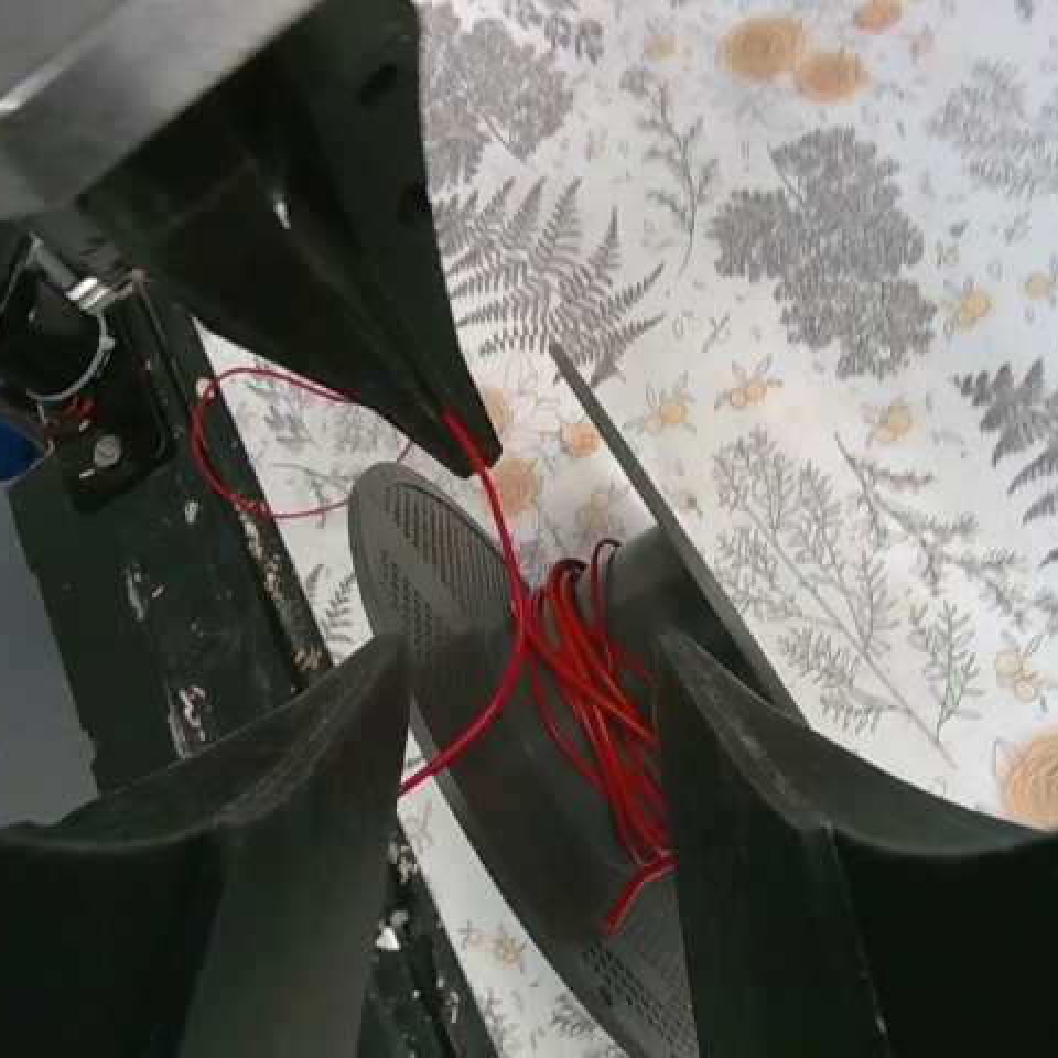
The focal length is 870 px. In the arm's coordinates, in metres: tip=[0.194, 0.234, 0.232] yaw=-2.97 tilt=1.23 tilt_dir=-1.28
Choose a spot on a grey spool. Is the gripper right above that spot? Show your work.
Grey spool: pixel (433, 578)
Going straight down, the gripper lands at: (711, 759)
Error right in the image ~ -0.051 m
Error up in the image ~ 0.036 m
Image right, in the arm's axes = (cos(yaw), sin(yaw)) = (cos(-2.97), sin(-2.97)) = (-0.985, -0.171)
Image up, in the arm's axes = (-sin(yaw), cos(yaw)) = (0.171, -0.985)
Move = error right * image right + error up * image up = -0.051 * (-0.985, -0.171) + 0.036 * (0.171, -0.985) = (0.056, -0.027) m
New position = tip + move = (0.194, 0.234) + (0.056, -0.027) = (0.250, 0.207) m
Distance to move = sqrt(0.056**2 + (-0.027)**2) = 0.062 m
Lined up (within 0.02 m)? 0.062 >= 0.02, so no
